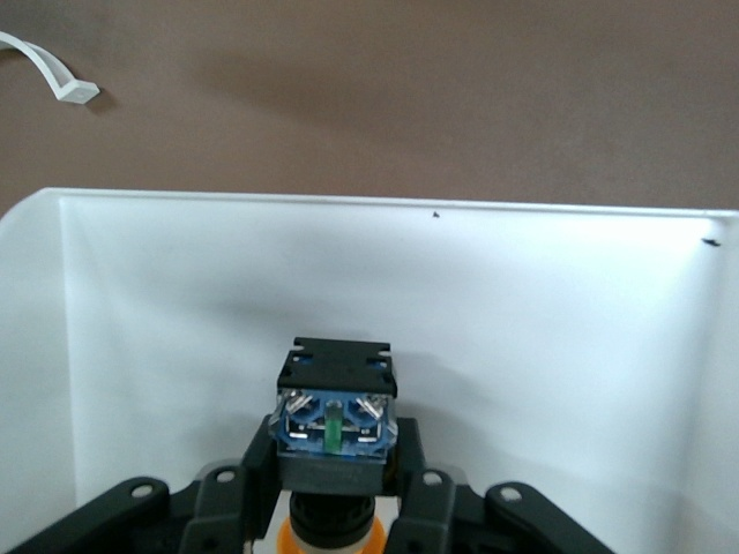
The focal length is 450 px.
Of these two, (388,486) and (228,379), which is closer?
(388,486)

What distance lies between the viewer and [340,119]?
1.206 feet

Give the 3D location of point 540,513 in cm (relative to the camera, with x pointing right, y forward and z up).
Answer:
(3.8, 10.1, -5.3)

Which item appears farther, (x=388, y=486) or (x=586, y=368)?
(x=586, y=368)

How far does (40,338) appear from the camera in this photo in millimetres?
182

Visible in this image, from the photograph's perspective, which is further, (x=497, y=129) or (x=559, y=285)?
(x=497, y=129)

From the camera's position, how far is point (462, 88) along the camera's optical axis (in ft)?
1.146

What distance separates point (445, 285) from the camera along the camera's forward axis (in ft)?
0.551

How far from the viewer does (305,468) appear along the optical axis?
5.27 inches

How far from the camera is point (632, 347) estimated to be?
165mm

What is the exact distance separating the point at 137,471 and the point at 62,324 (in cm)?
7.2

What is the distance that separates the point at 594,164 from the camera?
342 mm

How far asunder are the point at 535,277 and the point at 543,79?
0.243 m

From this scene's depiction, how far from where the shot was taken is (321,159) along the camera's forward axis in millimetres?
375

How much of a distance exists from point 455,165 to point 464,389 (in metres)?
0.229

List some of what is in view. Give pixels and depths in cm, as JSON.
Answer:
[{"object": "yellow button", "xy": [335, 525], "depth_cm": 14.0}]

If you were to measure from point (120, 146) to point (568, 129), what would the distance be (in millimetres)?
385

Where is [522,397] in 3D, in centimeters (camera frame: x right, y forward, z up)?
(5.9, 17.4, -4.6)
